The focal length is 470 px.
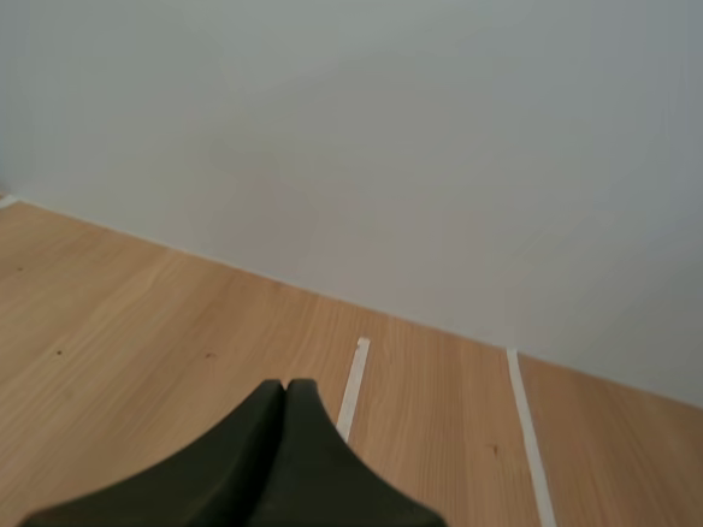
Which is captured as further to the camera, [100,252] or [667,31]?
[100,252]

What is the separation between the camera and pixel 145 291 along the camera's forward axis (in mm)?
460

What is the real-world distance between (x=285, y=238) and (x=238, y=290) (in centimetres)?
7.5

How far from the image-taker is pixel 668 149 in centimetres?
40.3

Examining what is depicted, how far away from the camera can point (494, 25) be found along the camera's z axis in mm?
381

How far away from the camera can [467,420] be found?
0.417 meters

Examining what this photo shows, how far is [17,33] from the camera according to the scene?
0.452 meters

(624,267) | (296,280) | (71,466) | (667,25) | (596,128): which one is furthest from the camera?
(296,280)

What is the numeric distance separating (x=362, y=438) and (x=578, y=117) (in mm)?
325

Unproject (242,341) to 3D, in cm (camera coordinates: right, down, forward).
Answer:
(-10.2, 7.3, 43.4)

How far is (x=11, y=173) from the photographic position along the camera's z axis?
1.749 ft

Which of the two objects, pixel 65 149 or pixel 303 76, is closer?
pixel 303 76

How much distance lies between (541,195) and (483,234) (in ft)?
0.211

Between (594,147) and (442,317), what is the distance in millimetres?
225

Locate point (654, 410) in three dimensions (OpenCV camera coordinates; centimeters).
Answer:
(32.1, 15.7, 49.3)

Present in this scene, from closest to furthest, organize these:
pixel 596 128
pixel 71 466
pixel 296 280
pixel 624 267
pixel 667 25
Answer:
1. pixel 71 466
2. pixel 667 25
3. pixel 596 128
4. pixel 624 267
5. pixel 296 280

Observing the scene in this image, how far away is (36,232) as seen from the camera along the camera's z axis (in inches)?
19.66

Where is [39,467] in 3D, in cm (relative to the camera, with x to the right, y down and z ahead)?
(-19.7, 12.9, 28.5)

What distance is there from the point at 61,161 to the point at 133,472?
1.234ft

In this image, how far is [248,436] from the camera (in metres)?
0.079

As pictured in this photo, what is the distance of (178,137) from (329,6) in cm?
19.8

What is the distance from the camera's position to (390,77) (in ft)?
1.356

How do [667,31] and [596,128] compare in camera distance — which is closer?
[667,31]
